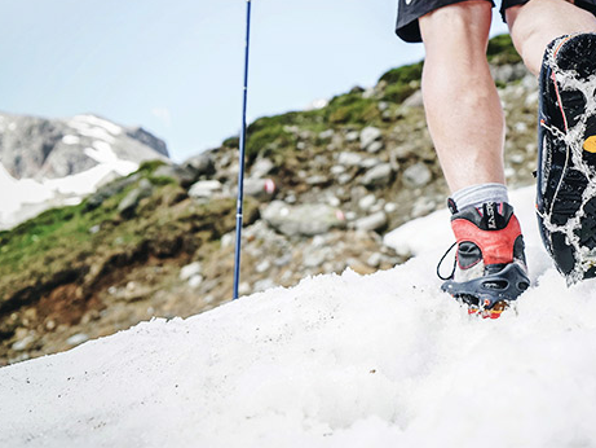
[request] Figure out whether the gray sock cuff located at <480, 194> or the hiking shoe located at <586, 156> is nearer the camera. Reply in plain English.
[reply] The hiking shoe is the nearer one.
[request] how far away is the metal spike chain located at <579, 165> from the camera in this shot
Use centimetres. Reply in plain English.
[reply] About 64.5cm from the camera.
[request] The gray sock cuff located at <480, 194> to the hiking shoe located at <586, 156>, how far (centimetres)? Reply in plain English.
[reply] Around 15.8cm, point to point.
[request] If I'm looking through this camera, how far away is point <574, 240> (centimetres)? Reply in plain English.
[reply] Close to 66.2cm.
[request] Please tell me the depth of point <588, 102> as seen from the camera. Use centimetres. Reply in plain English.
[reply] Its depth is about 63.4cm.
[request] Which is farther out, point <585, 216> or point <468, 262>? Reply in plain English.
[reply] Point <468, 262>.
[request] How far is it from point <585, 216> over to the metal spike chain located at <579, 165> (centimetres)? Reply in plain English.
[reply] Best guess: 6.2cm.
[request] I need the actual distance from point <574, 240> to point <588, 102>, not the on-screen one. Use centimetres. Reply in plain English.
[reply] roughly 16.4cm
